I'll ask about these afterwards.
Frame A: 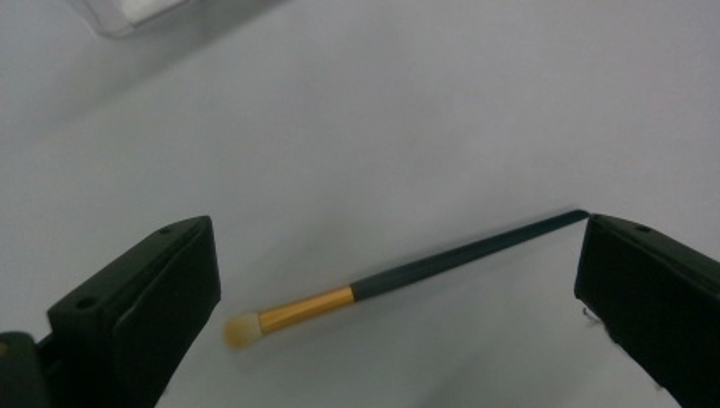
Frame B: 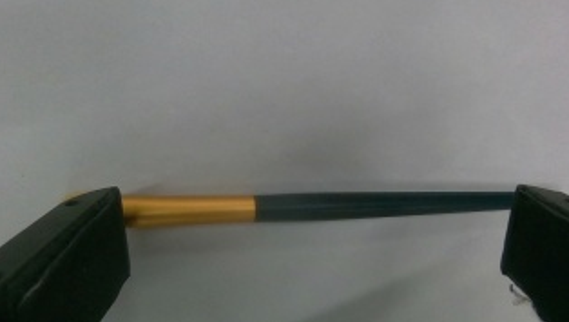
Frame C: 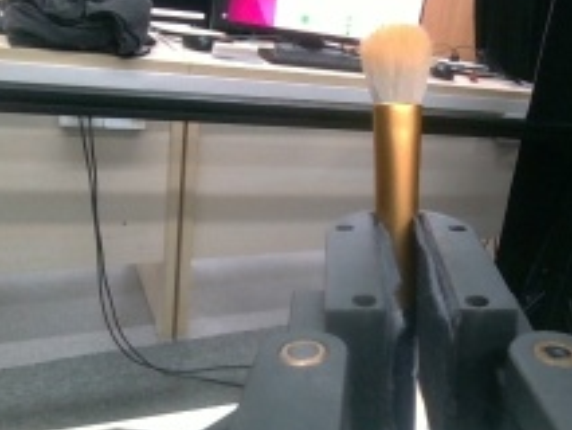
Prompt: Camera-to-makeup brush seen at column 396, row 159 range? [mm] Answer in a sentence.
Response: It's 104 millimeters away.

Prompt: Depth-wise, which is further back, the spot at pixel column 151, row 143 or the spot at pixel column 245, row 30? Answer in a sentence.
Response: I'd go with the spot at pixel column 245, row 30.

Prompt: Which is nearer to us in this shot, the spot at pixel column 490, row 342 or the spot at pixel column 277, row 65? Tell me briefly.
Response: Should be the spot at pixel column 490, row 342.

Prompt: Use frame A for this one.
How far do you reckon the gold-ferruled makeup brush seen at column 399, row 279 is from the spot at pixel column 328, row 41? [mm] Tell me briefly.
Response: approx 107 millimeters

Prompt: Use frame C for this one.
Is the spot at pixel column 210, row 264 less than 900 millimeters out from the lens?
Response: No.

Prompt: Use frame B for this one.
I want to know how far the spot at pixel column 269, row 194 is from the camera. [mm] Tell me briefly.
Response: Somewhere near 114 millimeters.

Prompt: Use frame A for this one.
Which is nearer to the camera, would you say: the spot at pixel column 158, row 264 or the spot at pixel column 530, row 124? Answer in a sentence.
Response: The closer one is the spot at pixel column 158, row 264.

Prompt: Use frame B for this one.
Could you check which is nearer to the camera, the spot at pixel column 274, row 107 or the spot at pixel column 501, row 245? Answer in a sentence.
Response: I'd say the spot at pixel column 274, row 107.

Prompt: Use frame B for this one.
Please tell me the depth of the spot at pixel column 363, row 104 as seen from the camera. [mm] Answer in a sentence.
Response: I'd estimate 119 millimeters.

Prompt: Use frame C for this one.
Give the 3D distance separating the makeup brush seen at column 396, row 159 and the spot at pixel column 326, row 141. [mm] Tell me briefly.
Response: Best guess: 1456 millimeters.

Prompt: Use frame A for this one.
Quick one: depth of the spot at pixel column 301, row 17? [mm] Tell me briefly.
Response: 160 millimeters, roughly.

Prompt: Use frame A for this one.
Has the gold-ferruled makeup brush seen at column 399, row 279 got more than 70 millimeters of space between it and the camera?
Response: Yes.

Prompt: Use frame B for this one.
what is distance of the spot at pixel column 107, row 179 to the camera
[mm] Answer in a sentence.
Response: I'd estimate 104 millimeters.

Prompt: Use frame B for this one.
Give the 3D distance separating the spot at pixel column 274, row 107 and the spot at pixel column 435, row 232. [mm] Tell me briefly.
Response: Straight line: 66 millimeters.

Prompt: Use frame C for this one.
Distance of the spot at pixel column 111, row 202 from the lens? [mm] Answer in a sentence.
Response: I'd estimate 1370 millimeters.

